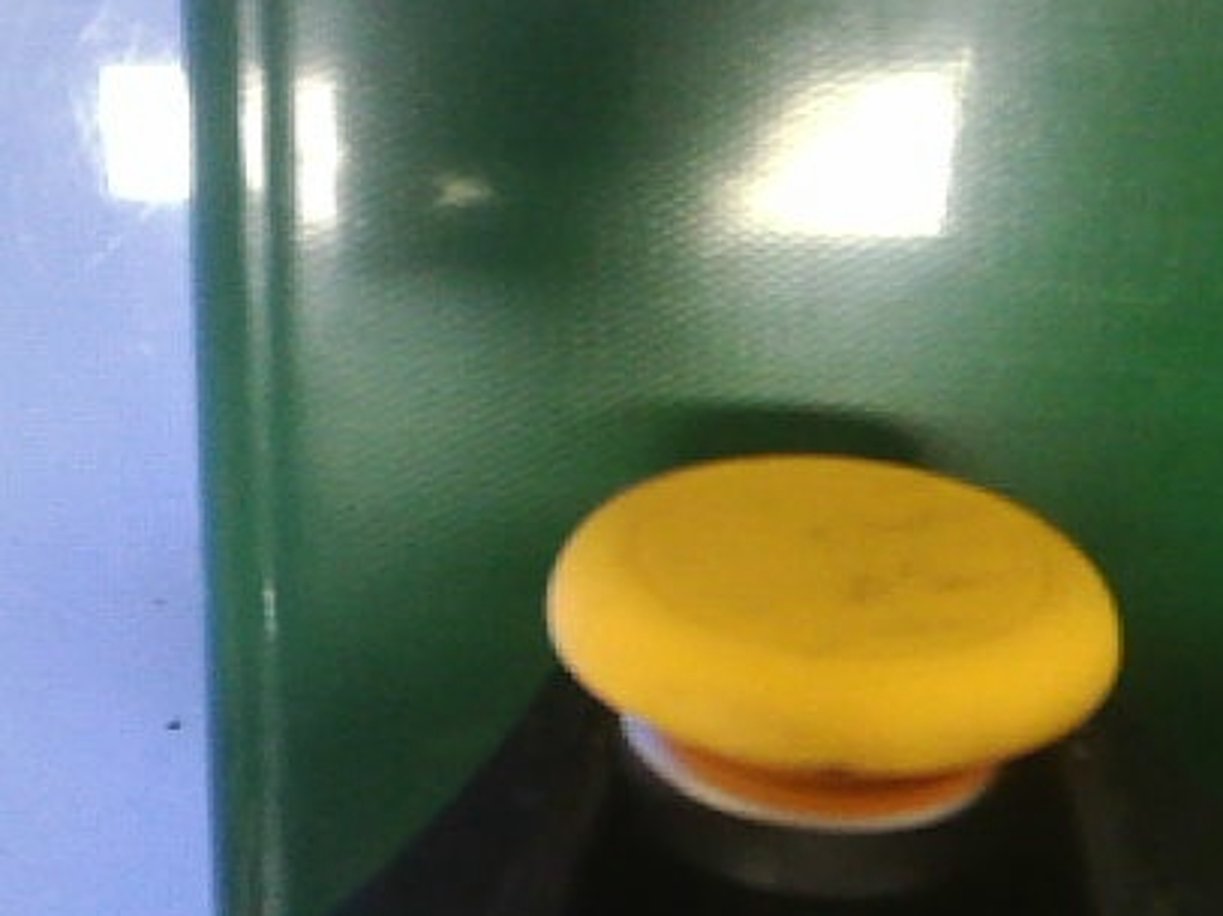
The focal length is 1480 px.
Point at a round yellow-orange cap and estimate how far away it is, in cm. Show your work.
Pixel: (794, 611)
Opposite edges: (548, 595), (1120, 634)
Size in pixels = sqrt((1120 - 548)**2 + (634 - 595)**2) = 573 px
Real size ~ 4.1 cm
Depth = focal length * real size / size in pixels = 1480 * 4.1 / 573 = 10.6 cm
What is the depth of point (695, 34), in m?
0.11
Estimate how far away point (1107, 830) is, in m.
0.09
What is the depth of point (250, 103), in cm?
11.3
